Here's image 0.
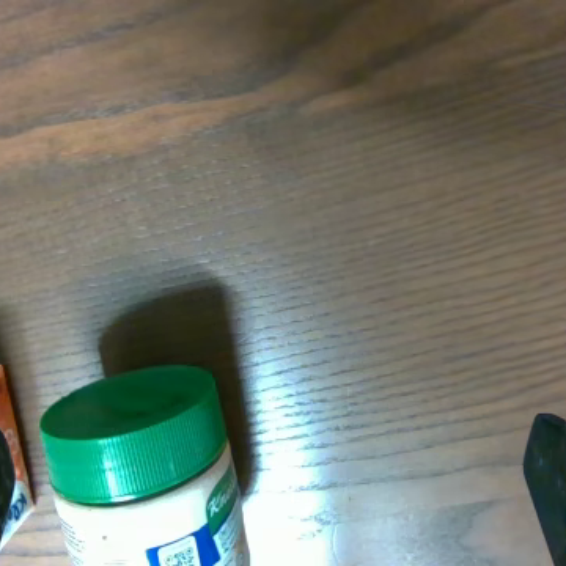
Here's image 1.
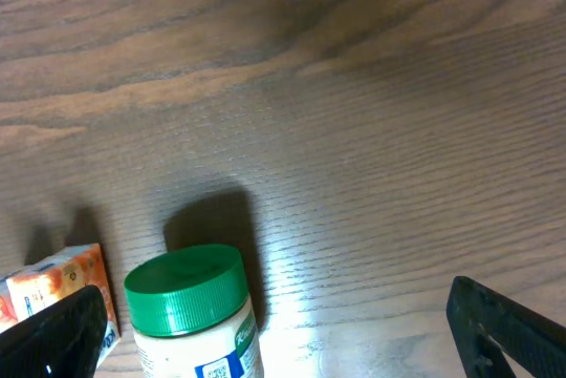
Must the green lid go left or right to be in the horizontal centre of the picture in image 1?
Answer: right
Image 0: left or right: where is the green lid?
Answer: left
